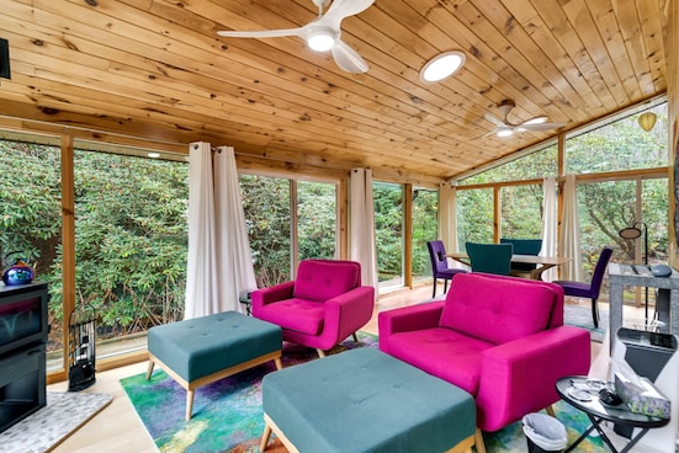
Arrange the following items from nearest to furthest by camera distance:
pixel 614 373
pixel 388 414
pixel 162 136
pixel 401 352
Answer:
1. pixel 388 414
2. pixel 614 373
3. pixel 401 352
4. pixel 162 136

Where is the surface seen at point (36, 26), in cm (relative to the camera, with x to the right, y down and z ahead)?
(-164, -108, 165)

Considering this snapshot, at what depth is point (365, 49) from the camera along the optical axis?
2.37 meters

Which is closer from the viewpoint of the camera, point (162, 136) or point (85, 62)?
point (85, 62)

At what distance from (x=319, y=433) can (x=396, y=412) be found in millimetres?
335

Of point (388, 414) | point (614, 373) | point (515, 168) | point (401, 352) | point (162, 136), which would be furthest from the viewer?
point (515, 168)

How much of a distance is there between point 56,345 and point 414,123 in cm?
405

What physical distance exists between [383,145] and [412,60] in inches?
67.2

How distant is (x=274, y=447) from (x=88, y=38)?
254 centimetres

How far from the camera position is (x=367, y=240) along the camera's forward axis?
477cm

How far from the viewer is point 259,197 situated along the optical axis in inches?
150

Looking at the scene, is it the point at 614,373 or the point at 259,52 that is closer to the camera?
the point at 614,373

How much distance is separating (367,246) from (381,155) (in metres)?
1.32

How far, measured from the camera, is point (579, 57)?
3049mm

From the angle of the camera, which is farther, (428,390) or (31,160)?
(31,160)

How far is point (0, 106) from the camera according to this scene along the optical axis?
209cm

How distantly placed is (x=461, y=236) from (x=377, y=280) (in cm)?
221

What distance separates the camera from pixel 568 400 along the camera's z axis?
4.83 ft

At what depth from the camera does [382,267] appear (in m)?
5.51

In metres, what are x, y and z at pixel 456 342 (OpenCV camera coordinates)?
(0.73, 0.73, 2.09)

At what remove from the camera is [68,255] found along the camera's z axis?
242 cm

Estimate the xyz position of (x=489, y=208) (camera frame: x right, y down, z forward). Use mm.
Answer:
(2653, -318, 5964)

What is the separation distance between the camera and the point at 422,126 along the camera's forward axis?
394 centimetres
